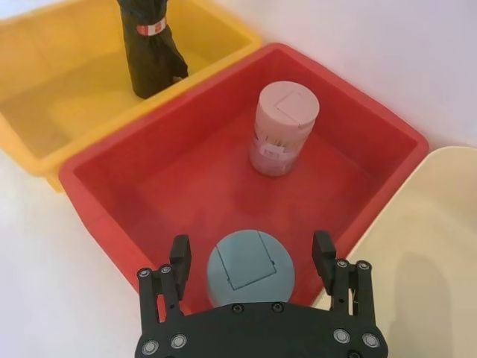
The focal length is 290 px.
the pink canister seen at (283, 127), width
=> 1.8 in
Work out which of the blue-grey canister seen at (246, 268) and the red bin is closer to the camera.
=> the blue-grey canister
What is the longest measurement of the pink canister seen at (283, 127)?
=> 3.4 in
